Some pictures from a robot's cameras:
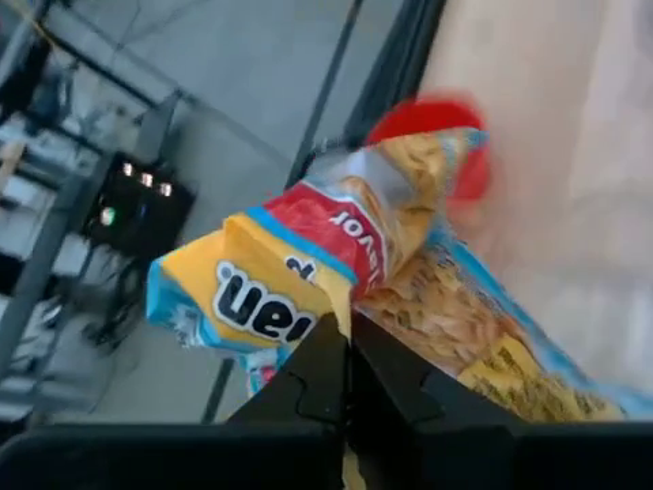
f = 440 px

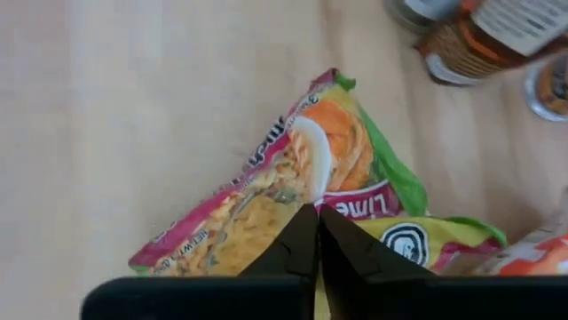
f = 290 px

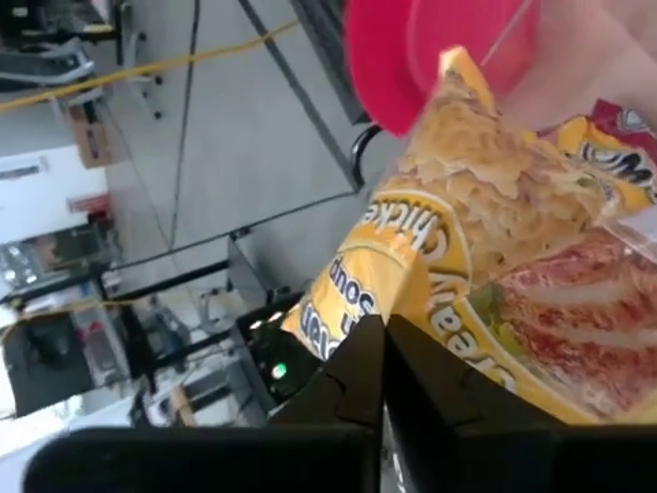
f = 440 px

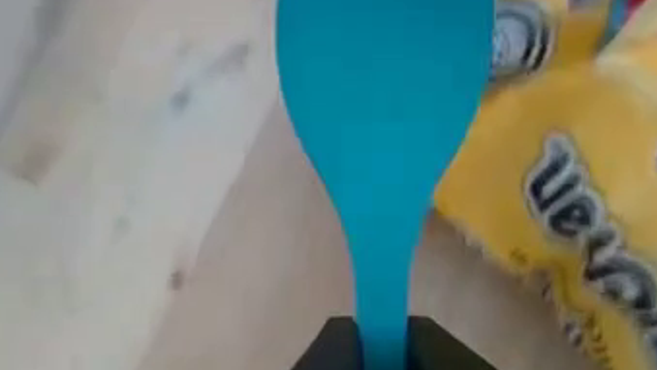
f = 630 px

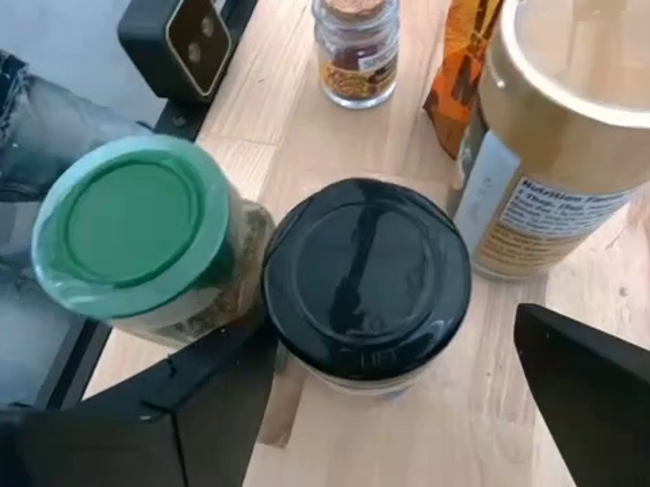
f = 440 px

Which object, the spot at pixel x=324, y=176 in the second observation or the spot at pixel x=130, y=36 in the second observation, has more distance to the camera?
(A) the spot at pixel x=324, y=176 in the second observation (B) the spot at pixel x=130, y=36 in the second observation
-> (B)
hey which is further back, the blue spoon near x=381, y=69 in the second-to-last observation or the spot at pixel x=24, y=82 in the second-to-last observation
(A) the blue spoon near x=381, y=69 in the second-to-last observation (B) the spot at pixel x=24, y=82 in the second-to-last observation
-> (B)
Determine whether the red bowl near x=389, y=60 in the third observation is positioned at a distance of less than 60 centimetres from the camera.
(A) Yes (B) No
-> (A)
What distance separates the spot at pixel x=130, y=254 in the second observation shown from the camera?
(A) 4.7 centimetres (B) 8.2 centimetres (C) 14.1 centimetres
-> (C)
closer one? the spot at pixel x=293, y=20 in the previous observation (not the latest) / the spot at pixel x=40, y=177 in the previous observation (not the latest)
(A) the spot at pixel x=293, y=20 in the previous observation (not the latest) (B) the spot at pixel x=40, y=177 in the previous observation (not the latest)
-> (A)
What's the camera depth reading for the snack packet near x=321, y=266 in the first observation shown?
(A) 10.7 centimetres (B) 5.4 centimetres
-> (A)
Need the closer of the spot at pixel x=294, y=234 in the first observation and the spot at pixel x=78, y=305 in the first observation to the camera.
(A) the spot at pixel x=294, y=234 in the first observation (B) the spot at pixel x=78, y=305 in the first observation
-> (A)
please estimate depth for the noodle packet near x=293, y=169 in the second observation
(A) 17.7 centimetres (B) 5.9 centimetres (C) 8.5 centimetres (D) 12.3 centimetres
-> (D)
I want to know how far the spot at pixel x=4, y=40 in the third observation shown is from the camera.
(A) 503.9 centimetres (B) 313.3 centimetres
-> (B)
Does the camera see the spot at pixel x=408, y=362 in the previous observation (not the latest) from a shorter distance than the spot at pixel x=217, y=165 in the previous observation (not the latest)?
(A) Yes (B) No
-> (A)
